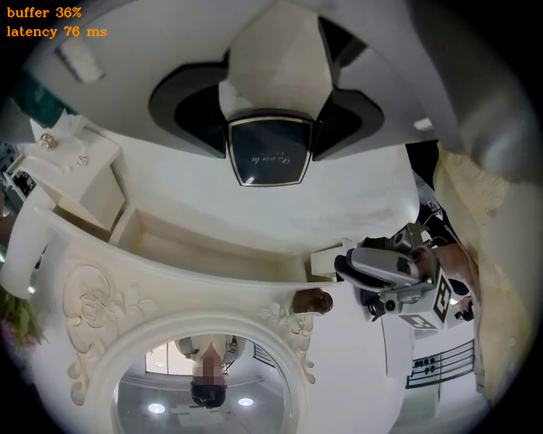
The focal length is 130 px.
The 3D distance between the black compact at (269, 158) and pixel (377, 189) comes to 6.8 inches.
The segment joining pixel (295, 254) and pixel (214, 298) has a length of 9.3 inches.
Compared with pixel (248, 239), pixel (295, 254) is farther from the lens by 3.4 inches.
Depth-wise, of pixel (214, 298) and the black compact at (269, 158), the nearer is the black compact at (269, 158).
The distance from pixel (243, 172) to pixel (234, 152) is 0.8 inches.
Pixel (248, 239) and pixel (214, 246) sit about 3.6 inches from each other.
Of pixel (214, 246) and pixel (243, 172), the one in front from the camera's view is pixel (243, 172).
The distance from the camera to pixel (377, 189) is 6.2 inches.
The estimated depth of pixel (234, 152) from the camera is 4.0 inches.
